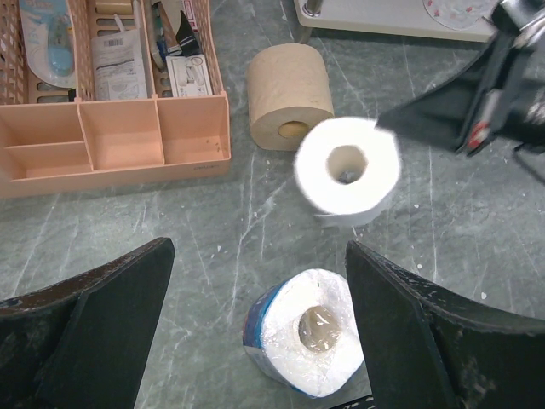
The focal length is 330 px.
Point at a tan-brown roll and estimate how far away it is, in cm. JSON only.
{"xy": [286, 76], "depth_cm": 42.1}
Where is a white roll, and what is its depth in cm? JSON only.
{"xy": [343, 146], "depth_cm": 34.0}
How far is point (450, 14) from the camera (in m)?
0.57
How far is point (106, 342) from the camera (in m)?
0.10
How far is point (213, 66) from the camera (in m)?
0.44
